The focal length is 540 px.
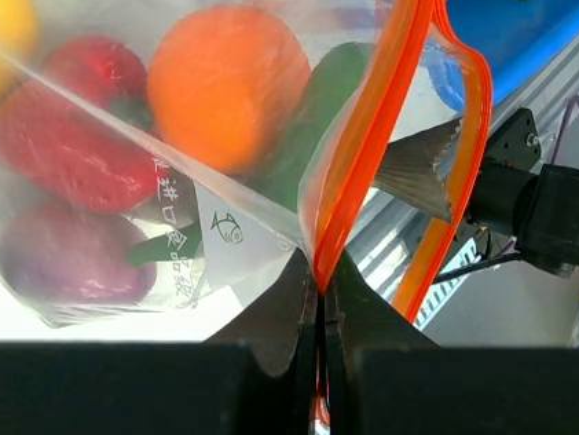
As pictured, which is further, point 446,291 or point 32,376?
point 446,291

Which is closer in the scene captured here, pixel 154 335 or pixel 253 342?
pixel 253 342

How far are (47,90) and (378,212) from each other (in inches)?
11.59

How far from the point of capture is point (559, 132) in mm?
589

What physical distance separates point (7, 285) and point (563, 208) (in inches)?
15.44

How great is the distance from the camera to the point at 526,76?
32.7cm

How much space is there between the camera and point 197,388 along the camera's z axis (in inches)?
1.28

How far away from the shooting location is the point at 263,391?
0.137 ft

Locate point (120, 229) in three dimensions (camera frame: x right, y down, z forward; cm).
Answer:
(-8.2, 0.5, 26.8)

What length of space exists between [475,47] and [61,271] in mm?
281

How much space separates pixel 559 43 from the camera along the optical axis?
34.1 centimetres

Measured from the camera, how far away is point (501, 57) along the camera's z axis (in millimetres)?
328

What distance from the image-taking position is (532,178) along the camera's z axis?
1.521 ft

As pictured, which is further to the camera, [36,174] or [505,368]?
[36,174]

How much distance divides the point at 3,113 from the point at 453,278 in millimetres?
431

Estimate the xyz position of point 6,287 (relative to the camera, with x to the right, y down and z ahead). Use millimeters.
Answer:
(-156, 38, 311)

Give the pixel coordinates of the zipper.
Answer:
(372, 92)

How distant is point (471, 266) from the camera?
1.832 ft
